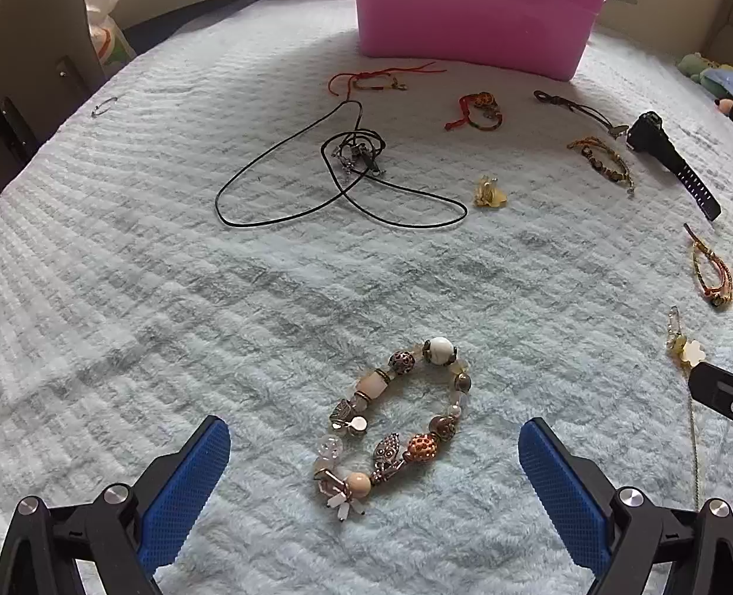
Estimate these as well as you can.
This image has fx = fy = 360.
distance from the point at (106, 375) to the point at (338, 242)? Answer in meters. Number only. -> 0.148
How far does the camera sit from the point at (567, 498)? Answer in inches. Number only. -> 3.0
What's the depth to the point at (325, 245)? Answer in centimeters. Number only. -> 19.7
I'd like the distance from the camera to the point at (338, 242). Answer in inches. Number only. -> 7.8
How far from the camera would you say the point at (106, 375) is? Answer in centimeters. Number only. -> 15.2
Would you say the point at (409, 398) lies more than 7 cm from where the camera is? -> Yes
